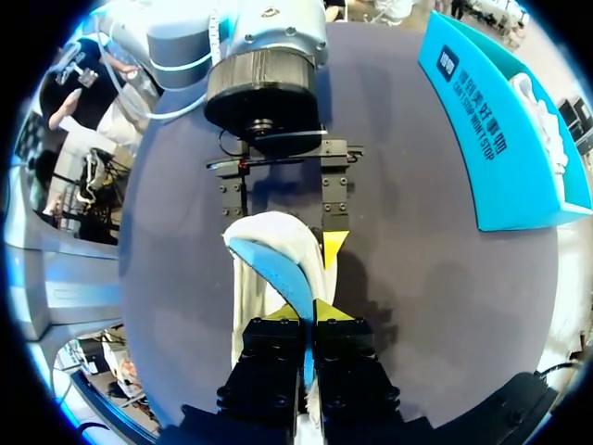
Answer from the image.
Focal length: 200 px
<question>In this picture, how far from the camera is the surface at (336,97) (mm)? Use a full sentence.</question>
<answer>Relative to the camera, the surface at (336,97) sits at a depth of 247 millimetres.</answer>
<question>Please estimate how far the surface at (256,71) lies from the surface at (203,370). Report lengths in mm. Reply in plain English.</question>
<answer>Straight-line distance, the surface at (256,71) to the surface at (203,370): 348 millimetres.</answer>
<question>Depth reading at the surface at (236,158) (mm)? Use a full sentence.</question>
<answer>From the lens, the surface at (236,158) is about 149 millimetres away.</answer>
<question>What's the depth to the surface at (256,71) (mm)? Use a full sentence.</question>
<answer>From the viewpoint of this photo, the surface at (256,71) is 70 millimetres away.</answer>
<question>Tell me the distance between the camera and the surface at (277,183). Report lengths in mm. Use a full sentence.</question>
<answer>The distance between the lens and the surface at (277,183) is 233 millimetres.</answer>
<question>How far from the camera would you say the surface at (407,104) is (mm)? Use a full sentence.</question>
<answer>The estimated depth of the surface at (407,104) from the camera is 232 millimetres.</answer>
